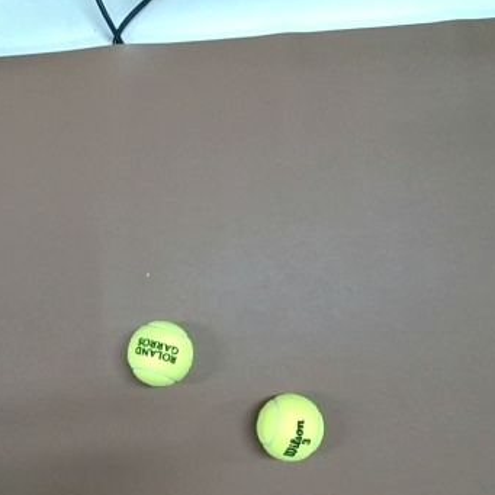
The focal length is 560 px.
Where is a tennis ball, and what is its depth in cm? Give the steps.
Location: (158, 354)
Opposite edges: (128, 354), (192, 354)
Size in pixels = 192 - 128 = 64 px
True size ≈ 6.5 cm
Distance from the camera = focal length × true size / size in pixels = 560 × 6.5 / 64 = 56.9 cm
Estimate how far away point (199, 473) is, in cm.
62.0
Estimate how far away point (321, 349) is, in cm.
62.4
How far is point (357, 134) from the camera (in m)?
0.633
